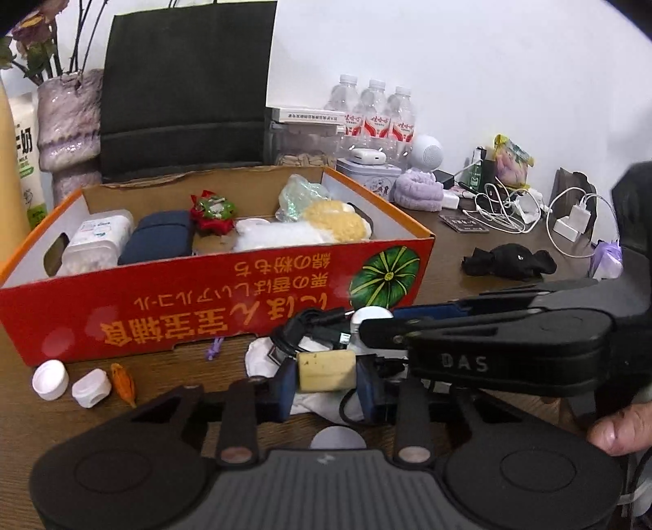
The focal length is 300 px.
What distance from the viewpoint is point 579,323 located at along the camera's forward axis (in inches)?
3.21

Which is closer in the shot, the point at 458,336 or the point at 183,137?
the point at 458,336

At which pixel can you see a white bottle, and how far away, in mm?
[98,241], 213 mm

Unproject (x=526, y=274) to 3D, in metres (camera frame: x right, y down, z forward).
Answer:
(0.249, -0.025, 0.319)

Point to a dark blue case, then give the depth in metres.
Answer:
(157,241), 0.242 metres

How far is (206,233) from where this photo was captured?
32.6 centimetres

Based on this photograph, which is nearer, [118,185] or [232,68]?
[118,185]

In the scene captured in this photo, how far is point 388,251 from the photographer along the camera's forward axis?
0.199 metres

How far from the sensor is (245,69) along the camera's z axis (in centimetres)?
32.3

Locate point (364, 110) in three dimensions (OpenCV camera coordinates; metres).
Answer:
(0.073, -0.351, 0.500)

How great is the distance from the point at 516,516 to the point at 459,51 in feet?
2.608

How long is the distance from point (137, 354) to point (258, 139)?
0.347m

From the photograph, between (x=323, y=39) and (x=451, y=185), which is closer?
(x=323, y=39)

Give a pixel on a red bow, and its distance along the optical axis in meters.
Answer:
[213, 212], 0.308 meters

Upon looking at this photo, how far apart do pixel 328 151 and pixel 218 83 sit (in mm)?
203

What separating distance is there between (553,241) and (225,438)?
0.708 m

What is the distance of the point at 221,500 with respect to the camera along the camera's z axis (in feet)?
0.145

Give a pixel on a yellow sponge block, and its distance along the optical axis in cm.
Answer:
(325, 369), 14.9 cm

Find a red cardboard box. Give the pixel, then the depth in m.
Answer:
(228, 298), 0.173 m

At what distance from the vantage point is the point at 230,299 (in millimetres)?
173

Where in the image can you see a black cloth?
(509, 261)

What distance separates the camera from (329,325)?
0.640 ft

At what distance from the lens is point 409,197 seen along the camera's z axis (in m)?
0.476
